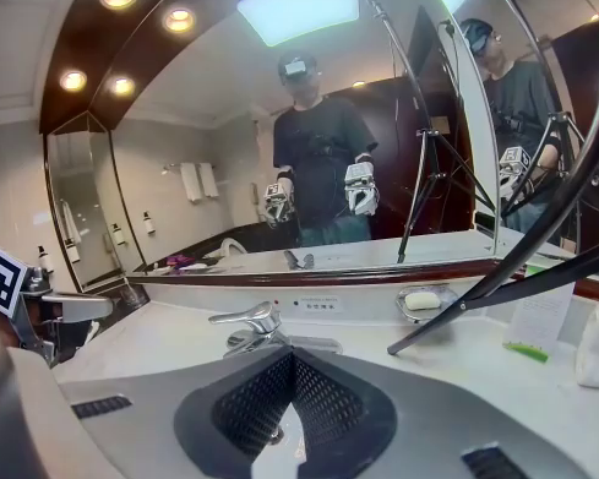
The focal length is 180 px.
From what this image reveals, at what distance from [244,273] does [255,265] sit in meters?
0.474

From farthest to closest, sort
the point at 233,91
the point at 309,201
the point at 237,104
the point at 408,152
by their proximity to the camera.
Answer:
1. the point at 237,104
2. the point at 233,91
3. the point at 408,152
4. the point at 309,201

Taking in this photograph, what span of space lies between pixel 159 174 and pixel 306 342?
1.720 m

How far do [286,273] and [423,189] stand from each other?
43.7cm

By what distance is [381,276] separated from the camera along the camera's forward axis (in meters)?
0.326

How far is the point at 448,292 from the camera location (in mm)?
263

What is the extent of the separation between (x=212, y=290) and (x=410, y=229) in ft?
1.900

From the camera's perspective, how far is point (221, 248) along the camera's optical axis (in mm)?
1700

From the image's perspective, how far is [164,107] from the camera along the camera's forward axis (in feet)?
4.208

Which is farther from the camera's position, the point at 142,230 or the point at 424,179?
the point at 142,230

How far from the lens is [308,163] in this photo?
86.8 cm

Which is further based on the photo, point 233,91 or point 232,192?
point 232,192

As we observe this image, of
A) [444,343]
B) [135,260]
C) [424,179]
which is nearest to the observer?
[444,343]

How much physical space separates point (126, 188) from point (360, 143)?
62.48 inches

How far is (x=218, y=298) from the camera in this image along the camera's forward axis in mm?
510

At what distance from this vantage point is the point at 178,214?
146.0 centimetres

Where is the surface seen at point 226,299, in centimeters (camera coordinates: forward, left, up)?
(49.9, 21.4, -17.4)

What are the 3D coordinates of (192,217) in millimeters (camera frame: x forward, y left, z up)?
(1598, 1004, 218)

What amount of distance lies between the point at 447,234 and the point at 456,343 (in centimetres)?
63.4

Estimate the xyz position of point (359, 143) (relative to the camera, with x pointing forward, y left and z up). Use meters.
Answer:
(0.780, -0.273, 0.437)

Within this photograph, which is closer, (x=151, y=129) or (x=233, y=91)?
(x=151, y=129)

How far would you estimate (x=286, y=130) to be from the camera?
2.834 ft

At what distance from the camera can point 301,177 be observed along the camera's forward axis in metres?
0.899
